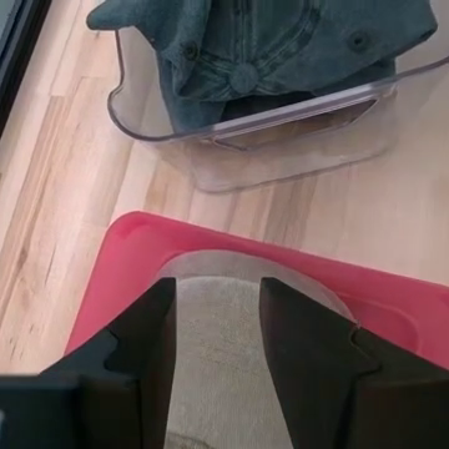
For alignment with the dark hat at <242, 49>, what lateral step should the arm take? Use a full sentence. Answer: Seen from the wrist camera, the dark hat at <242, 49> is offset from the fingertips by 2.1 centimetres right.
How far is the dark hat at <242, 49> displaced vertically from the end effector's aim, in the end effector frame? Use a full sentence. Answer: Measured in the wrist cam image, the dark hat at <242, 49>'s vertical distance from the end effector's aim line is 7.2 centimetres up.
Along the approach direction, how far must the gripper still advance to reach the dark hat at <242, 49>? Use a full sentence. Answer: Only counting the approach direction, the dark hat at <242, 49> is forward of the fingertip plane by 14.0 centimetres.
